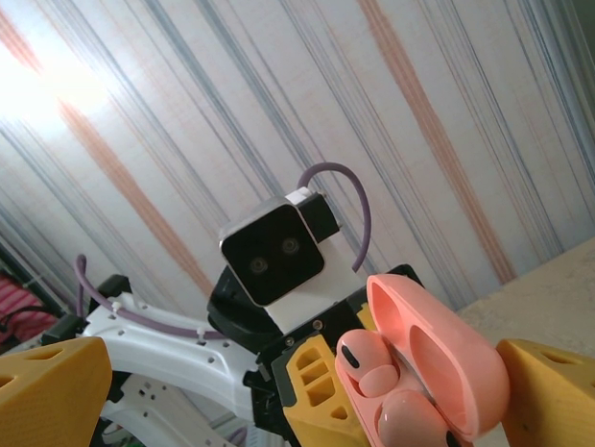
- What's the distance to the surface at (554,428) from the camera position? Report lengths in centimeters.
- 7.3 cm
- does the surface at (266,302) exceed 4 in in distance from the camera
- Yes
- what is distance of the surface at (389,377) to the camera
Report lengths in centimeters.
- 10.3 cm
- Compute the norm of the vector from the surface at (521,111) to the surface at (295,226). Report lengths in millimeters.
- 667 mm
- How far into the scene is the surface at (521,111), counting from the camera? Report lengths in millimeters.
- 672 mm
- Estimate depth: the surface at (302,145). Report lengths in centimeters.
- 68.3 cm
